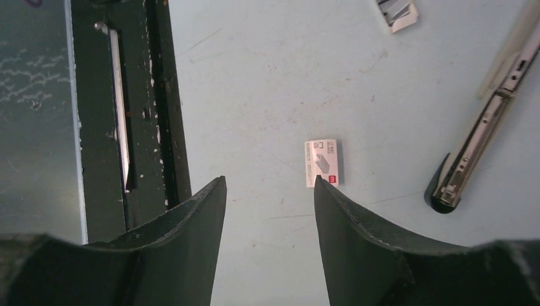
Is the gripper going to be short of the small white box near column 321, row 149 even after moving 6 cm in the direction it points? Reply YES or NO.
YES

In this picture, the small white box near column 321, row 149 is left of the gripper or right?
right

